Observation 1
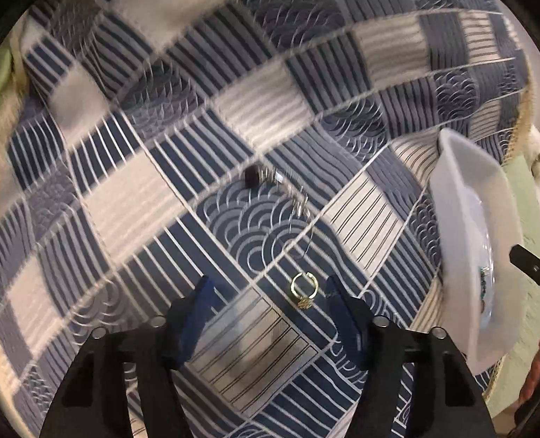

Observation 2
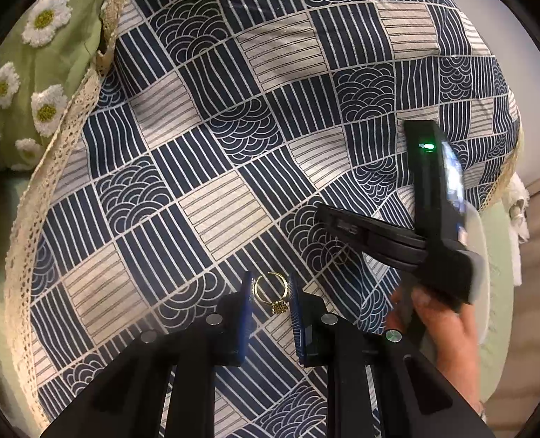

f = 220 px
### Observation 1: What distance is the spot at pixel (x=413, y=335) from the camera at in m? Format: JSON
{"answer_m": 0.064}

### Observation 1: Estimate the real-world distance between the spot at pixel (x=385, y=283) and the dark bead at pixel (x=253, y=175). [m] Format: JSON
{"answer_m": 0.150}

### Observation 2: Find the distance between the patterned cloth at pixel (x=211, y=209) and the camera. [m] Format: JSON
{"answer_m": 0.211}

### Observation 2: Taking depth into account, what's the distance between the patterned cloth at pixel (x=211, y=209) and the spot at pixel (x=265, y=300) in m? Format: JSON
{"answer_m": 0.105}

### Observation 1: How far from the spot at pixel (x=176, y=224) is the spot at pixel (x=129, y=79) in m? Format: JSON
{"answer_m": 0.146}

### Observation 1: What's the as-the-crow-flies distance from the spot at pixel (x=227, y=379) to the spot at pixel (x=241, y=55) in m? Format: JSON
{"answer_m": 0.253}

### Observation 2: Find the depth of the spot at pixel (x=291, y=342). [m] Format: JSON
{"answer_m": 0.189}

